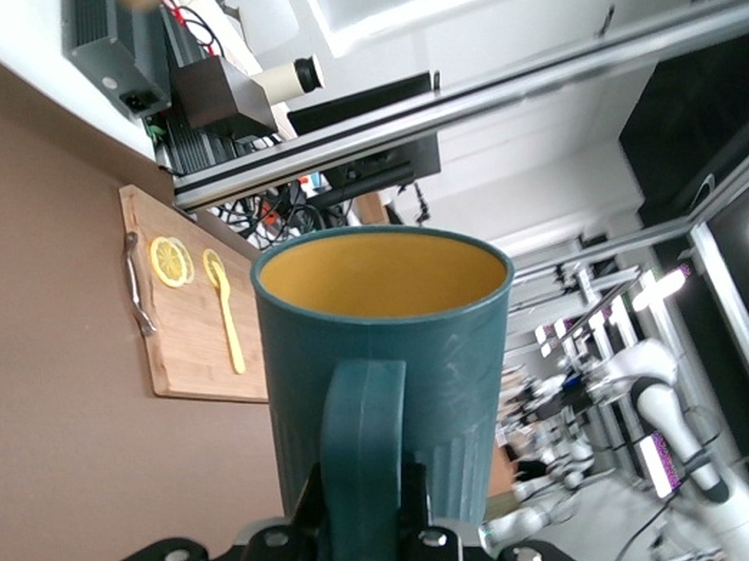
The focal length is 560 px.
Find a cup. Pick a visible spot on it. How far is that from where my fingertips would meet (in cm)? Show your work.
Where the fingertips would meet: at (367, 494), depth: about 16.4 cm
Cup: at (377, 379), depth: about 13.1 cm
Ahead = object depth - fingertip depth = 13.1 - 16.4 = -3.3 cm
Right of the fingertips: about 0.4 cm
Down from the fingertips: about -4.0 cm
Total distance = sqrt(ahead^2 + right^2 + down^2) = sqrt((-3.3)^2 + 0.4^2 + (-4.0)^2) = 5.2 cm
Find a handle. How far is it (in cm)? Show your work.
Position in the image: (364, 404)
Edges: (324, 490), (399, 492)
Span in the image = sqrt((399 - 324)^2 + (492 - 490)^2) = 75 px
True span: about 1.7 cm
Distance from the camera = focal length * true span / span in the image = 560 * 1.7 / 75 = 12.7 cm
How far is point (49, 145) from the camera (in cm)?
51.6
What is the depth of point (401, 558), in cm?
11.8
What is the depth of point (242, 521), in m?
0.65
